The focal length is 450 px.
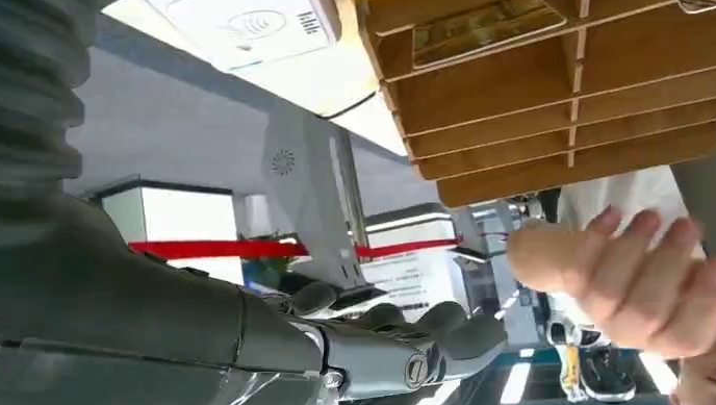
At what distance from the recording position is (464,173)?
1.074 feet

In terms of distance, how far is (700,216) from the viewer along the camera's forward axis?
310 mm

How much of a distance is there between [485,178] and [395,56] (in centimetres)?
14.2

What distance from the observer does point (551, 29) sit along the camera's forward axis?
8.23 inches

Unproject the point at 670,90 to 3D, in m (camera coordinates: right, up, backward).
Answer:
(0.192, 0.069, -0.262)

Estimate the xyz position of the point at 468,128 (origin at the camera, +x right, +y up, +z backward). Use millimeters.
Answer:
(75, 49, -297)

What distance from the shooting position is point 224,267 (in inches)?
146.01

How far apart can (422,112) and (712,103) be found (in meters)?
0.187

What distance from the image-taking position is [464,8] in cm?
21.9

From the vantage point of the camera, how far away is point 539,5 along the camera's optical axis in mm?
212

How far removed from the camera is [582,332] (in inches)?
73.45

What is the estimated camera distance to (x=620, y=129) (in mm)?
293

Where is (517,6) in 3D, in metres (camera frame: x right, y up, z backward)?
(0.078, 0.096, -0.215)

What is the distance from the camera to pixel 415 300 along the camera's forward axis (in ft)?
21.427
